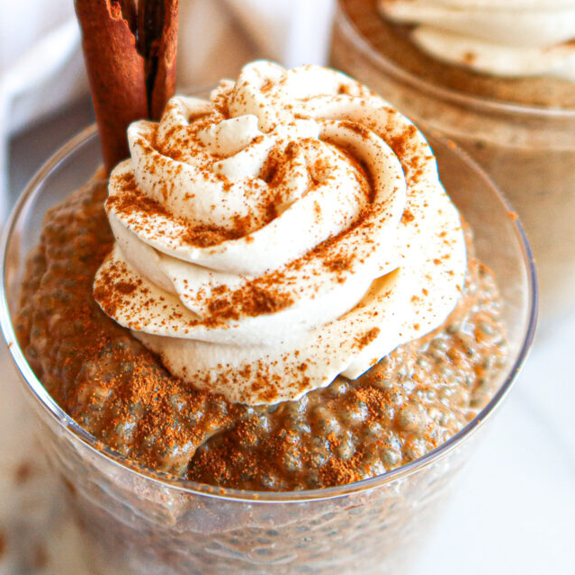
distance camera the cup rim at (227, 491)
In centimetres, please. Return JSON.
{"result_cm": 14.8}

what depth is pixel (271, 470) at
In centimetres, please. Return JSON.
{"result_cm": 15.5}

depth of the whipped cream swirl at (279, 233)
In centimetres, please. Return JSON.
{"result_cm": 15.9}

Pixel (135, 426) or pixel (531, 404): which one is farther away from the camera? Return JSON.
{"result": "pixel (531, 404)"}

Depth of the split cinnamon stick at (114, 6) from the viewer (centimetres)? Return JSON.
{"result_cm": 17.1}

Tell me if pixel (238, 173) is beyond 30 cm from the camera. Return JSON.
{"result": false}

